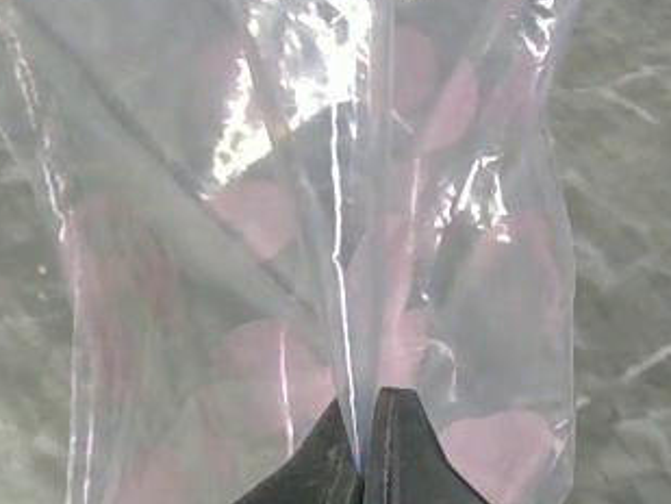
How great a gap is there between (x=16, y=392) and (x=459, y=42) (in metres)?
0.214

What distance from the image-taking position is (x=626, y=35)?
410 millimetres

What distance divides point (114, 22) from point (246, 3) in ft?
0.132

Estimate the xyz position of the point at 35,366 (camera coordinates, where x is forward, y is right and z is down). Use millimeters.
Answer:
(364, -112, 43)

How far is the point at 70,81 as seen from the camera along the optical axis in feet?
0.918

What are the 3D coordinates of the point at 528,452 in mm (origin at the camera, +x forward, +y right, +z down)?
(228, 48, 50)

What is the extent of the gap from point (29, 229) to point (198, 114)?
0.493 feet

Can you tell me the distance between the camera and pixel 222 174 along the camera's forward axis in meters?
0.260

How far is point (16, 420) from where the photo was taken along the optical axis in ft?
1.167

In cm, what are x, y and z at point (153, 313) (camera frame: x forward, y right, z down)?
(26.1, -4.9, 1.7)

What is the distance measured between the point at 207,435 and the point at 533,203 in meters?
0.104

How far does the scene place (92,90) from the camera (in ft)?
0.912

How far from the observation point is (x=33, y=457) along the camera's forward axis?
1.146 ft

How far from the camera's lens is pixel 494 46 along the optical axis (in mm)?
256

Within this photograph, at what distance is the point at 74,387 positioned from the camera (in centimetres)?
35.5

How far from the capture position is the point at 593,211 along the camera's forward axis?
37.5 centimetres
